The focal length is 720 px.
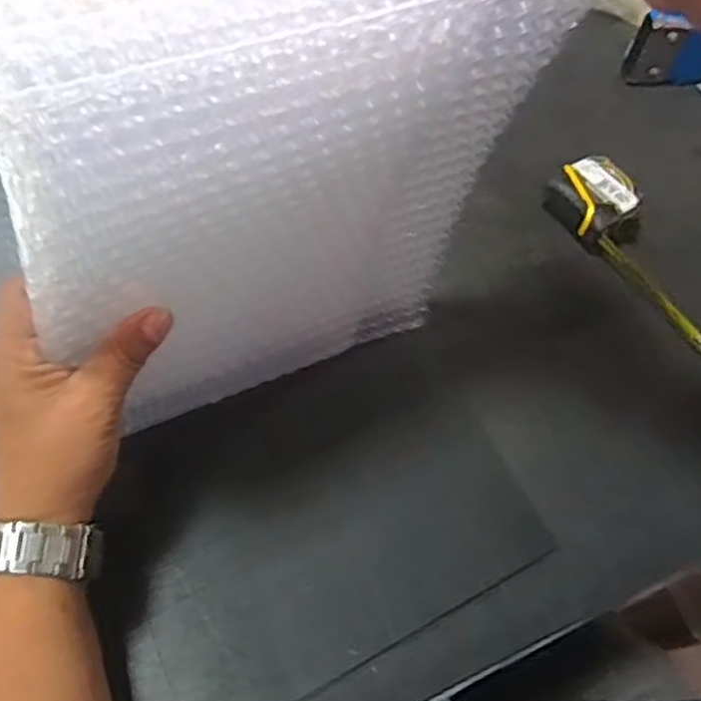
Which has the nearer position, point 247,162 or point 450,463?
point 247,162

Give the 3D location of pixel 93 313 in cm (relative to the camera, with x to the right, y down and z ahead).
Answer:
(-10.7, -1.6, 28.7)

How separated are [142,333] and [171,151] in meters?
0.11

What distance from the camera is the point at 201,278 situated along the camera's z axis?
1.038ft

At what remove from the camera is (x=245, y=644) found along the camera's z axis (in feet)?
1.19

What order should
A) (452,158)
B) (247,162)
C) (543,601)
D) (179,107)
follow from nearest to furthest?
(179,107) → (247,162) → (452,158) → (543,601)

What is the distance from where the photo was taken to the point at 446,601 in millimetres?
382

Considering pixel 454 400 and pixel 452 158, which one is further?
pixel 454 400

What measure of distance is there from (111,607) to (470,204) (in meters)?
0.36

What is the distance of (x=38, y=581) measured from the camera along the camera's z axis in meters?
0.28

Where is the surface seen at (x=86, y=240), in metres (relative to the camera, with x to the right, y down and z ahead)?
(-0.090, -0.038, 0.233)

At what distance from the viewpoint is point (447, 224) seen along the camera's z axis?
400mm

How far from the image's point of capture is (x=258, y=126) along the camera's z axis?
23.0 centimetres

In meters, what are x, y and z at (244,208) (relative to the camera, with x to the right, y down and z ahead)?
(-0.043, -0.058, 0.279)

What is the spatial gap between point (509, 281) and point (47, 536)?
336mm

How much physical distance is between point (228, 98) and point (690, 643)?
2.171ft

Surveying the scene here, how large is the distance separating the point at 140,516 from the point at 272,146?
222 millimetres

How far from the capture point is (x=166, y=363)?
0.35m

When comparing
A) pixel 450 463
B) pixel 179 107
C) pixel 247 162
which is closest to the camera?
pixel 179 107

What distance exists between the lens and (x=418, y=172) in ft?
1.11

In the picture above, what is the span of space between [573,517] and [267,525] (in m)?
0.17

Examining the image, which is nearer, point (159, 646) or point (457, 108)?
point (457, 108)

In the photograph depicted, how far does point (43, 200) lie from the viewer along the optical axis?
0.675ft
